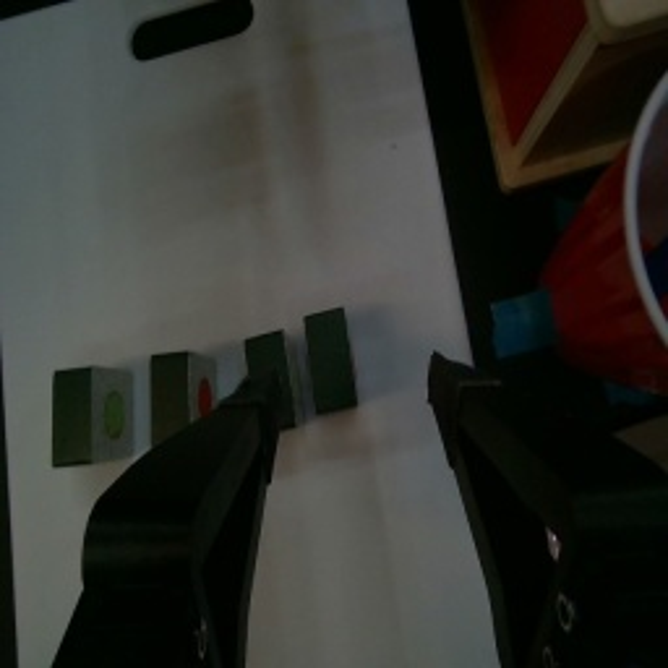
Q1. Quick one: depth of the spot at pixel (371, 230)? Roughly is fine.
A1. From the lens, the spot at pixel (371, 230) is about 232 millimetres away.

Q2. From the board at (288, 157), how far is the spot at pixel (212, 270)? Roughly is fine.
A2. The board at (288, 157) and the spot at pixel (212, 270) are 66 millimetres apart.

